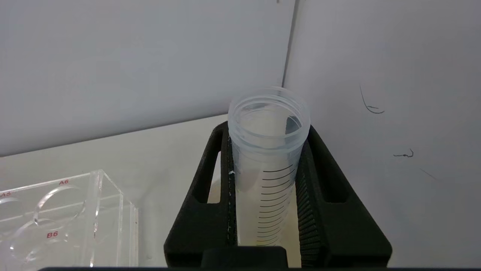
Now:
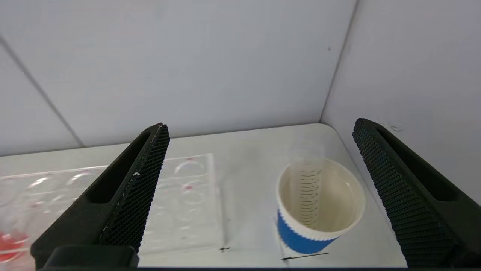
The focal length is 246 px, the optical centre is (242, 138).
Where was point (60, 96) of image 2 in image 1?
out of view
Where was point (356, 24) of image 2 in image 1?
out of view
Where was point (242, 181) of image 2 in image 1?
[170, 196]
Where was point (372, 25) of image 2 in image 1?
out of view
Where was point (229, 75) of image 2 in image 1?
[136, 45]
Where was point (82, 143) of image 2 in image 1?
out of view
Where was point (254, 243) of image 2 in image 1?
out of view
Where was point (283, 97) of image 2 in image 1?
[224, 73]
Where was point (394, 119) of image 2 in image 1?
[372, 93]
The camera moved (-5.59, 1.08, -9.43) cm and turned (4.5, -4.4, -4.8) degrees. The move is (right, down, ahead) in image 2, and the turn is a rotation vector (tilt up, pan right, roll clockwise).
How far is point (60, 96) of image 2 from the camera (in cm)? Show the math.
In image 1: out of view, so can't triangulate
Depth ≈ 31.6 cm
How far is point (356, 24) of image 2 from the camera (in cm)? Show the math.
In image 1: out of view, so can't triangulate
Depth ≈ 30.0 cm
